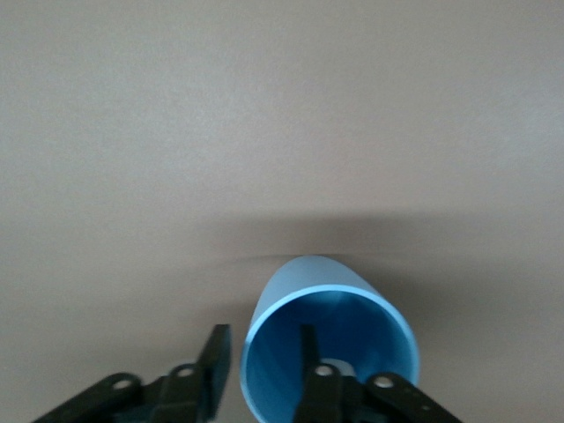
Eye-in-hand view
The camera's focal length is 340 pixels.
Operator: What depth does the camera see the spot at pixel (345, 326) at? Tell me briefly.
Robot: 21.8 cm.
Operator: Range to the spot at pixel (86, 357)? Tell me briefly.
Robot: The camera is 24.4 cm from the spot at pixel (86, 357).
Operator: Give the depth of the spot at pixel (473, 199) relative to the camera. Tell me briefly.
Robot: Depth: 23.6 cm.
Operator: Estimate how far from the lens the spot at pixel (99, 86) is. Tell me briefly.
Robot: It's roughly 21.7 cm from the lens.
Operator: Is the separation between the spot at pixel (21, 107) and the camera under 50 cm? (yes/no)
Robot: yes
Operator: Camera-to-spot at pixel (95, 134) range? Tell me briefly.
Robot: I'd estimate 22.1 cm.
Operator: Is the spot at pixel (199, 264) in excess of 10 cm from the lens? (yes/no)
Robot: yes
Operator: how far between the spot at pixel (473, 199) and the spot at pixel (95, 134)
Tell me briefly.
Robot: It comes to 25.9 cm.
